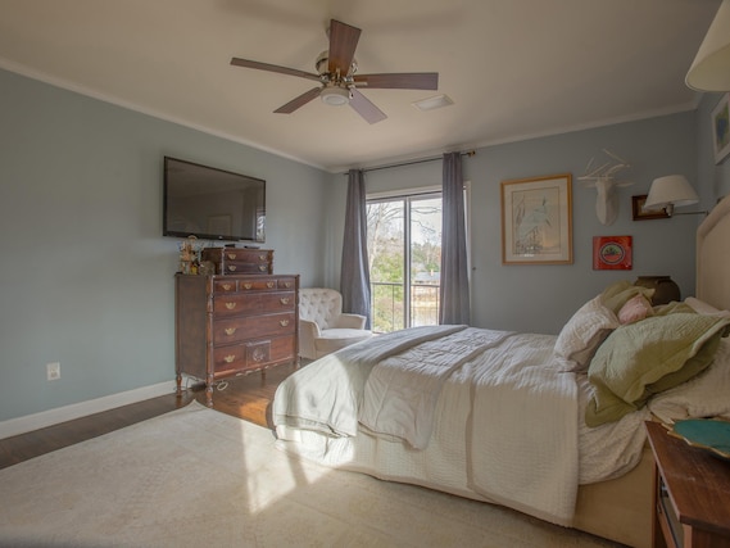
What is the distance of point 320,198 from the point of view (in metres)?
5.06

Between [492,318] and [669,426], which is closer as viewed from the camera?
[669,426]

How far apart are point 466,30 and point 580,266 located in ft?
8.17

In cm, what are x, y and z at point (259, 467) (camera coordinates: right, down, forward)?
(-61, 112, 205)

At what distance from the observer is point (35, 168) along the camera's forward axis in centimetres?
256

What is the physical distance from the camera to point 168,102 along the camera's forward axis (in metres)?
3.04

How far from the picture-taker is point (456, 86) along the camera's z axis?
9.14 feet

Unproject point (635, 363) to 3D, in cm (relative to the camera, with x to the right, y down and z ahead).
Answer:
(103, 34, 139)

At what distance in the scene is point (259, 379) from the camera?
3759 mm

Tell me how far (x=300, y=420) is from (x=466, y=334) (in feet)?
4.82

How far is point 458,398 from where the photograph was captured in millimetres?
1739

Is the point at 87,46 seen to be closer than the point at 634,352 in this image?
No

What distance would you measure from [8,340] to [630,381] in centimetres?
365

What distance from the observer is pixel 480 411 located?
1.68 meters

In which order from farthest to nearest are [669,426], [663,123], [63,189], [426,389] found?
[663,123] → [63,189] → [426,389] → [669,426]

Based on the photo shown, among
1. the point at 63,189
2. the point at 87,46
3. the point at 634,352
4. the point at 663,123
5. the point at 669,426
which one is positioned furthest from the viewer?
the point at 663,123

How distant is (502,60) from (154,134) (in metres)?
2.95

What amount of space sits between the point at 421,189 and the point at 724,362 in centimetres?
346

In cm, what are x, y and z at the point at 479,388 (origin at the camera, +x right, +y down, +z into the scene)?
(55, 55, 173)

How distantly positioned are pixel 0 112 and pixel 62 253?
1.01 metres

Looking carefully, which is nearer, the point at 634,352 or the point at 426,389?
the point at 634,352

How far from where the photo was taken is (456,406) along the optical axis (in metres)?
1.73

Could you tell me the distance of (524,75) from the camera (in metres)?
2.61
